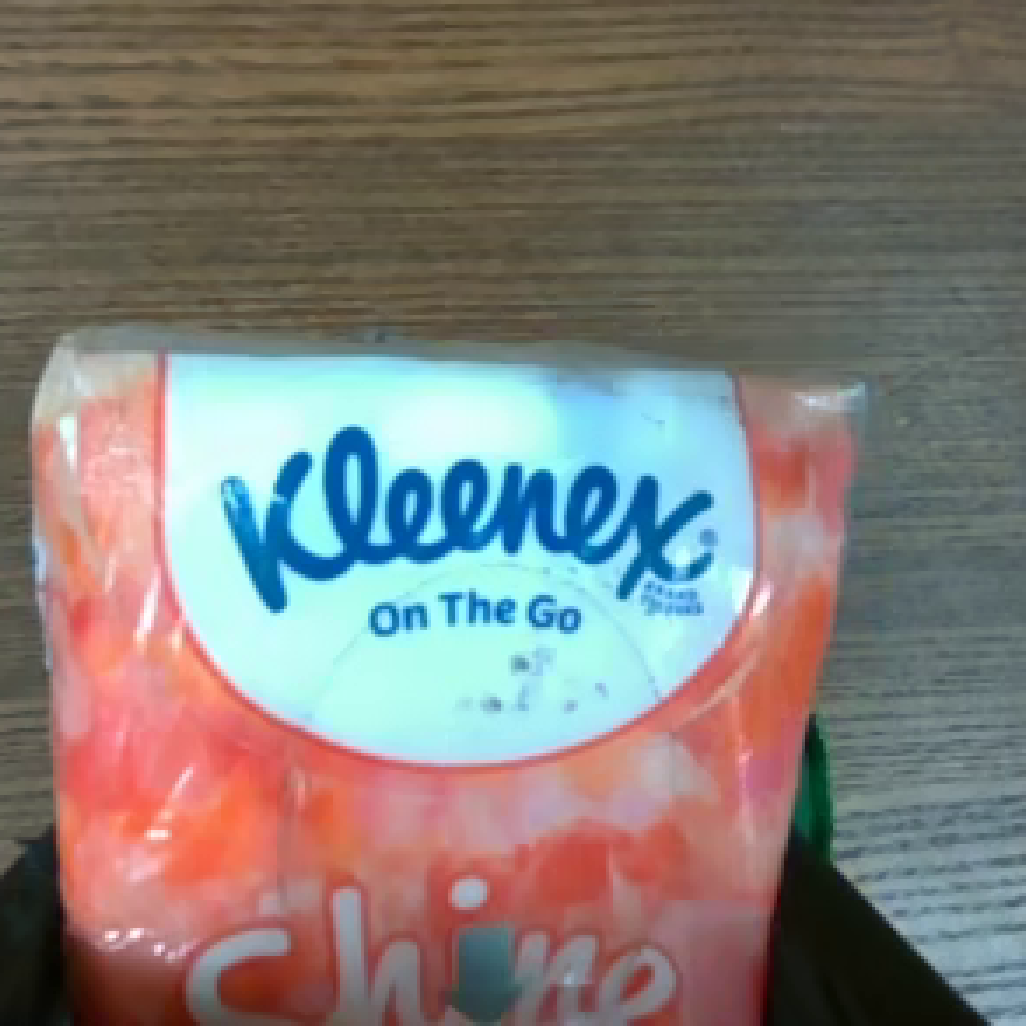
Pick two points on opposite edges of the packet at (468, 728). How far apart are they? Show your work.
Real span ≈ 4.7 cm
Opposite edges: (54, 709), (803, 744)
Span in pixels = √((803 - 54)² + (744 - 709)²) = 750 px
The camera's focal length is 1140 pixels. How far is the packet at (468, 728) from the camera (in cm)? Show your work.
Depth = focal length × real span / span in pixels = 1140 × 4.7 / 750 = 7.1 cm
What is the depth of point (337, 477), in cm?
6.7
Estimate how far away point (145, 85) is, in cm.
17.0
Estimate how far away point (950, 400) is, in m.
0.20
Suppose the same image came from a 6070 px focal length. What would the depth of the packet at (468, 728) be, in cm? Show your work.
Depth = focal length × real span / span in pixels = 6070 × 4.7 / 750 = 38.0 cm
